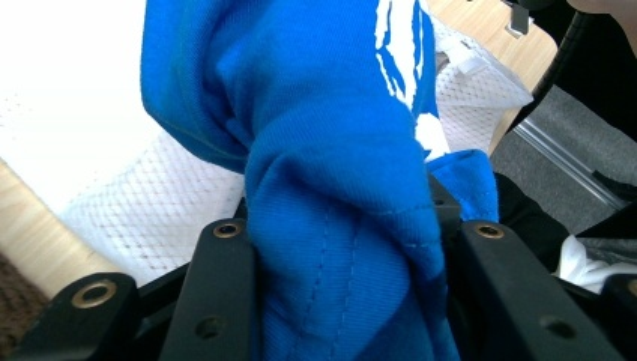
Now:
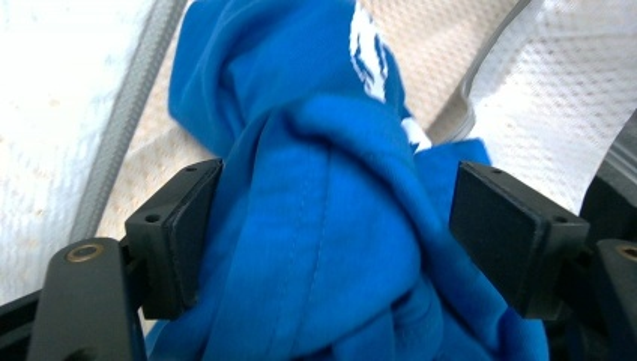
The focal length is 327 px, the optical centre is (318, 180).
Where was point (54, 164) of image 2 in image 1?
[175, 178]
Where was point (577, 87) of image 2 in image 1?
[467, 126]
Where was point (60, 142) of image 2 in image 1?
[176, 166]
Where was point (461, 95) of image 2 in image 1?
hidden
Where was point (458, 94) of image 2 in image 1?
hidden
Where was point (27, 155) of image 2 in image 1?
[160, 174]
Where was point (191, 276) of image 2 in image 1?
on the gripper
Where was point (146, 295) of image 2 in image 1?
on the gripper
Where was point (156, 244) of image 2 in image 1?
on the gripper
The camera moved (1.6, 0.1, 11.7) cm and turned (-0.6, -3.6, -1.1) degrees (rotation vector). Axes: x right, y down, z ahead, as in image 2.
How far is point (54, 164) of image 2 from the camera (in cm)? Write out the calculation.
Same point in image 1: (175, 178)
Lens distortion: small
Corrected for the turn = (175, 178) rotated by (0.6, 3.6, 1.1) degrees = (199, 172)
Disparity in x = 199 − 54 = 145 px
Pixels from centre = 199 − 318 = -119 px
Depth = (focal length × move right − pixels from centre × move ahead) ÷ disparity = (327 × 1.6 − (-119) × 11.7) ÷ 145 = (523.2 − (-1392.3)) ÷ 145 = 1915.5 ÷ 145 = 13.2 cm
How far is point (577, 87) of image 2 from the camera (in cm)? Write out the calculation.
Same point in image 1: (467, 126)
Lens distortion: small
Corrected for the turn = (467, 126) rotated by (0.6, 3.6, 1.1) degrees = (494, 124)
Disparity in x = 494 − 577 = -83 px
Pixels from centre = 494 − 318 = 176 px
Depth = (focal length × move right − pixels from centre × move ahead) ÷ disparity = (327 × 1.6 − 176 × 11.7) ÷ (-83) = (523.2 − 2059.2) ÷ (-83) = -1536 ÷ (-83) = 18.5 cm
